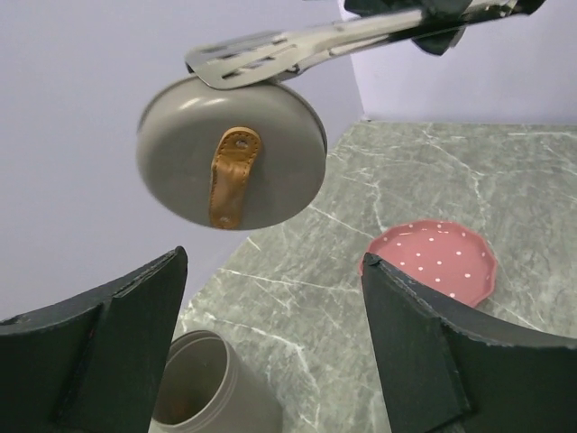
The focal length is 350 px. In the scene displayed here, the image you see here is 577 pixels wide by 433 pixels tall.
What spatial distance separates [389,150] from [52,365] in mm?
837

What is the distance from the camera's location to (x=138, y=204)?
587mm

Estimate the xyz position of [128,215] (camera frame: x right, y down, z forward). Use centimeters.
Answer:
(-26.1, -0.6, 57.8)

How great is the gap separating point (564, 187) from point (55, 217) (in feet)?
2.61

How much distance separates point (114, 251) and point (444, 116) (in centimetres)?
80.6

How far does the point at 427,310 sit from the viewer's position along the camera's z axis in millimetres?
86

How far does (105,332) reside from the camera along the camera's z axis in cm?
8.5

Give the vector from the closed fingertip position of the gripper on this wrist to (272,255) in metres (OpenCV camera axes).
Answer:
(-0.023, 0.055, 0.547)

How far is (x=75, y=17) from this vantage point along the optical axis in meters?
0.47

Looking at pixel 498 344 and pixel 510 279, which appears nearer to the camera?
pixel 498 344

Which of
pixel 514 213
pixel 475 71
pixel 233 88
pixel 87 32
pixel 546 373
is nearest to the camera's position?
pixel 546 373

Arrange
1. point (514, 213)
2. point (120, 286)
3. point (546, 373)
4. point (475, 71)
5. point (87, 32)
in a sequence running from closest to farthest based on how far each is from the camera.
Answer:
point (546, 373), point (120, 286), point (87, 32), point (514, 213), point (475, 71)

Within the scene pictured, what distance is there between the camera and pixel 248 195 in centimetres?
18.7

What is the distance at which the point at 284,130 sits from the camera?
166 millimetres

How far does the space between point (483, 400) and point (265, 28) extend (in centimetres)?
77.9

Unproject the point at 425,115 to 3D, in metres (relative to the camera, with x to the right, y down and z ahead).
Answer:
(0.358, -0.270, 0.913)

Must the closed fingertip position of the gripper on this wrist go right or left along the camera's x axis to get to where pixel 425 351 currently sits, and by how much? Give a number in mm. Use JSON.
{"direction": "right", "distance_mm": 38}

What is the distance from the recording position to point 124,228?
0.58 m

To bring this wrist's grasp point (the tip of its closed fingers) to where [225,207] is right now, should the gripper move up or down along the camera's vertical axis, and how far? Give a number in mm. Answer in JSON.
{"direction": "up", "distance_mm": 24}

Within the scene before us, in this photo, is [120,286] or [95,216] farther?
[95,216]

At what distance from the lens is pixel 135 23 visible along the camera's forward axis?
53.1 cm

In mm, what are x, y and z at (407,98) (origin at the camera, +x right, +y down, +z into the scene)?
(313, -311, 912)

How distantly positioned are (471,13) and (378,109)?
2.618 ft

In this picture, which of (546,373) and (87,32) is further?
(87,32)

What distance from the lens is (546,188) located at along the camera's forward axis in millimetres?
586

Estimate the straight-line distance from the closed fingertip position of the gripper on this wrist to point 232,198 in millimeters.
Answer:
48
